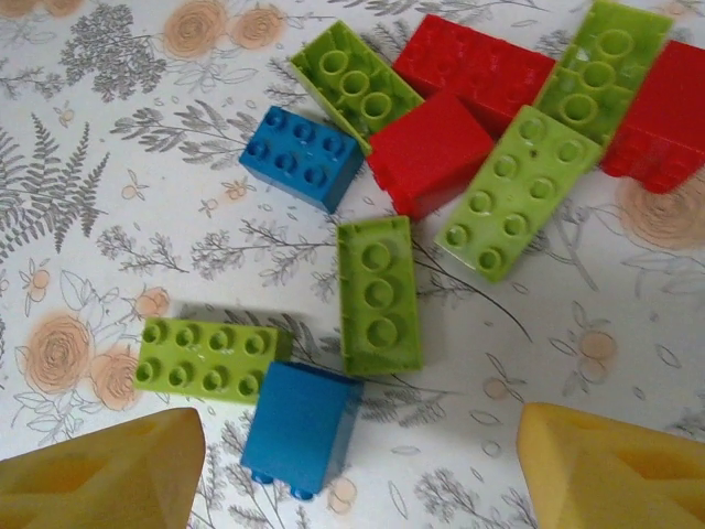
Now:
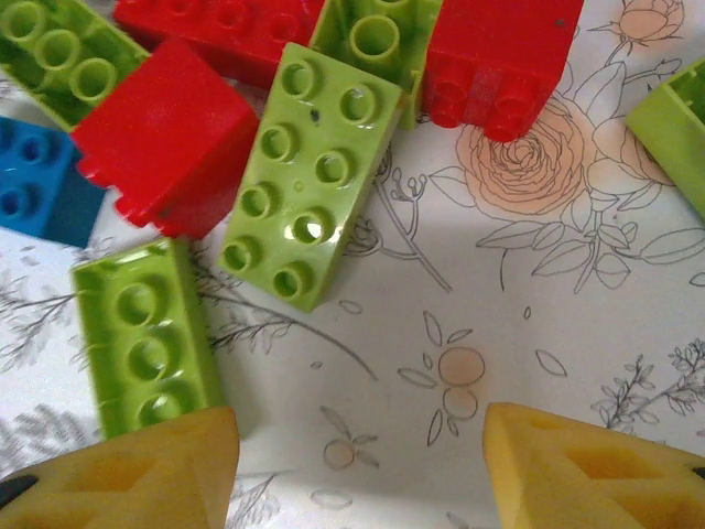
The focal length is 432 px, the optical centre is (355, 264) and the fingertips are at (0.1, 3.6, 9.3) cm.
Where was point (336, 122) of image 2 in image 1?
[550, 160]
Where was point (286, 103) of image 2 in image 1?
[516, 142]
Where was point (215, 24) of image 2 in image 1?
[467, 83]
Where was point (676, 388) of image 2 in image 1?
out of view
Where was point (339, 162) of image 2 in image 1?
[546, 186]
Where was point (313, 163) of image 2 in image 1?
[526, 184]
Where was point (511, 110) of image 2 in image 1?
[674, 172]
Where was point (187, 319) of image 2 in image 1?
[408, 273]
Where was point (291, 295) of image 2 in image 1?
[489, 269]
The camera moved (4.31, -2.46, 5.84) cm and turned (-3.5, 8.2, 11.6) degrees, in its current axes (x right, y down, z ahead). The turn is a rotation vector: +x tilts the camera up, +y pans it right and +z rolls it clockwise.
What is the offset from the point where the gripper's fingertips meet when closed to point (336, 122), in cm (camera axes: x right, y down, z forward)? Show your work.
Match in image 1: (550, 160)
Lens distortion: small
With the camera's turn undone = (550, 160) rotated by (3.5, -8.2, -11.6) degrees = (457, 107)
Parallax in x = 457 − 336 = 121 px
Pixels from centre = 457 − 355 = 102 px
Depth = (focal length × move right − pixels from centre × move ahead) / parallax = (432 × 4.31 − 102 × 5.84) / 121 = (1861.92 − 595.68) / 121 = 1266.24 / 121 = 10.5 cm
Right of the camera = (x − centre x) × depth / focal length = (336 − 355) × 10.5 / 432 = -0.5 cm
Down from the camera = (y − centre y) × depth / focal length = (122 − 264) × 10.5 / 432 = -3.5 cm
From the fingertips = (right, down, depth) − fingertips = (-0.5, -3.5, 10.5) − (0.1, 3.6, 9.3) = (-0.6, -7.1, 1.2) cm
Is that point where the fingertips would close? no
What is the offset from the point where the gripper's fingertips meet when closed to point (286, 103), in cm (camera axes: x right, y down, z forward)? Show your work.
Match in image 1: (516, 142)
Lens distortion: small
With the camera's turn undone = (516, 142) rotated by (3.5, -8.2, -11.6) degrees = (422, 95)
Parallax in x = 422 − 286 = 136 px
Pixels from centre = 422 − 355 = 67 px
Depth = (focal length × move right − pixels from centre × move ahead) / parallax = (432 × 4.31 − 67 × 5.84) / 136 = (1861.92 − 391.28) / 136 = 1470.64 / 136 = 10.8 cm
Right of the camera = (x − centre x) × depth / focal length = (286 − 355) × 10.8 / 432 = -1.7 cm
Down from the camera = (y − centre y) × depth / focal length = (103 − 264) × 10.8 / 432 = -4.0 cm
From the fingertips = (right, down, depth) − fingertips = (-1.7, -4.0, 10.8) − (0.1, 3.6, 9.3) = (-1.8, -7.6, 1.5) cm
Is that point where the fingertips would close? no
